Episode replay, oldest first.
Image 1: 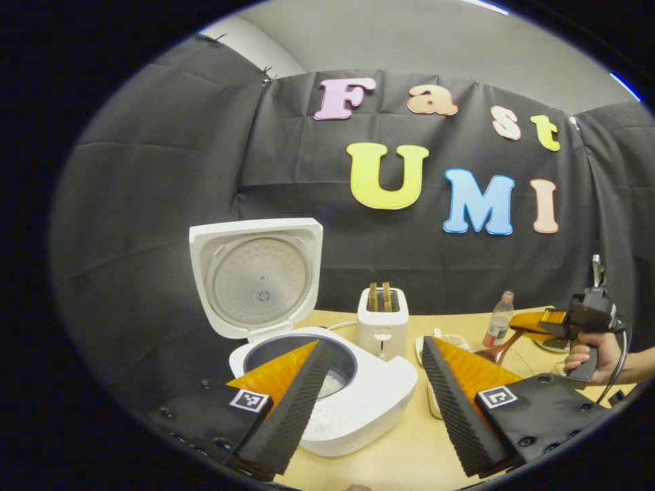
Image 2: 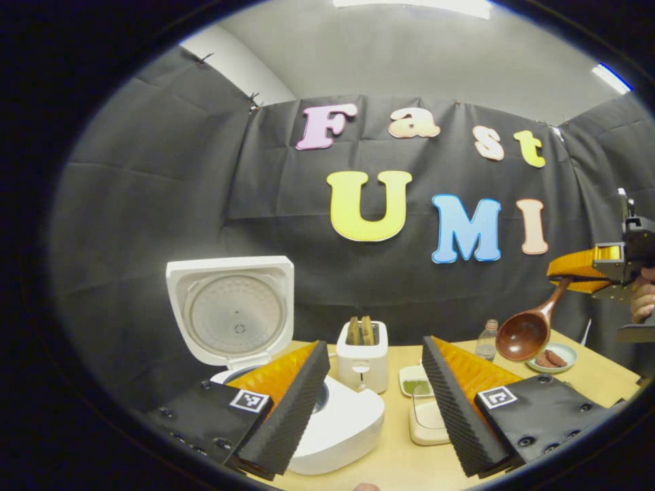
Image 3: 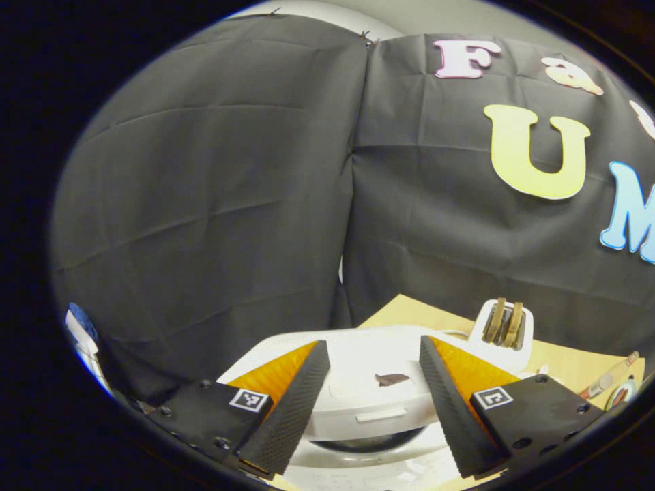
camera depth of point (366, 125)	70 cm.
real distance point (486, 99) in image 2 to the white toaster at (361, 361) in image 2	288 cm.
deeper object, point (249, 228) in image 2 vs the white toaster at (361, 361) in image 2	Point (249, 228) in image 2.
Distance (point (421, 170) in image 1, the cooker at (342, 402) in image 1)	92 cm.
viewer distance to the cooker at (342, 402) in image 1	23 cm.
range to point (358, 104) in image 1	83 cm.
